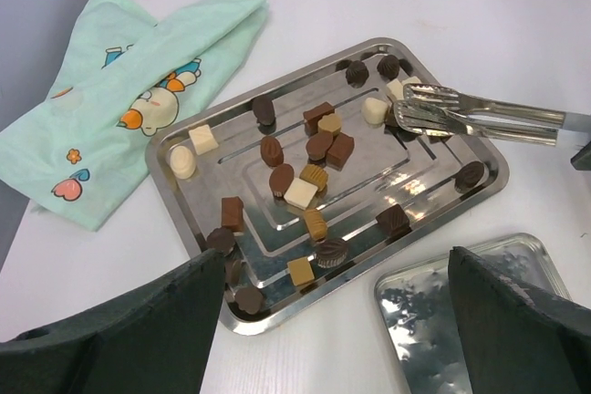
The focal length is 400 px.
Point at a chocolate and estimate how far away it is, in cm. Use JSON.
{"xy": [271, 152], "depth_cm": 43.3}
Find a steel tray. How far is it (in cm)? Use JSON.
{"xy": [400, 168], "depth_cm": 44.6}
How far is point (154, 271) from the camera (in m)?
0.391
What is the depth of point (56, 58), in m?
0.496
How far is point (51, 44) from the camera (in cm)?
48.7
